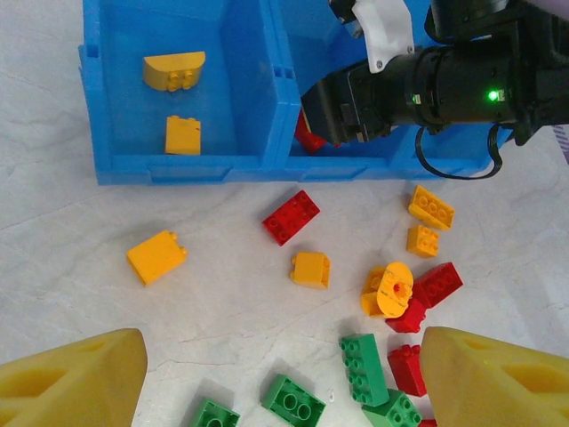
Query: If a marble started at the yellow lego seen at (156,255) and rolled straight toward the left edge of the photo, would it cross the photo's centre line?
Result: no
Query: If a person described the yellow lego seen at (156,255) as being to the left of the green brick seen at (362,362) here, did they make an error?
Result: no
